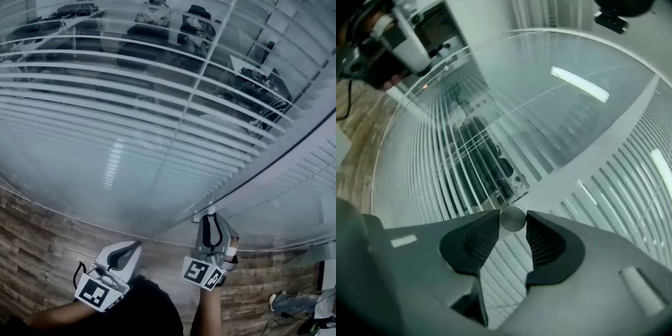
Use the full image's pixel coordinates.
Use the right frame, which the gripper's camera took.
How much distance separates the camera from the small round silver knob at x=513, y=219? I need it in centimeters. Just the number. 10.9
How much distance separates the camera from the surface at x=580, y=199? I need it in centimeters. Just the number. 11.4
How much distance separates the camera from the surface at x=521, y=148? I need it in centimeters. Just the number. 17.9
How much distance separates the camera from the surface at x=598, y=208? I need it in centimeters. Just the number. 10.1
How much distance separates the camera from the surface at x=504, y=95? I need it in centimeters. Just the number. 23.8
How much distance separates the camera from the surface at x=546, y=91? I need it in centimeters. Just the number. 19.7
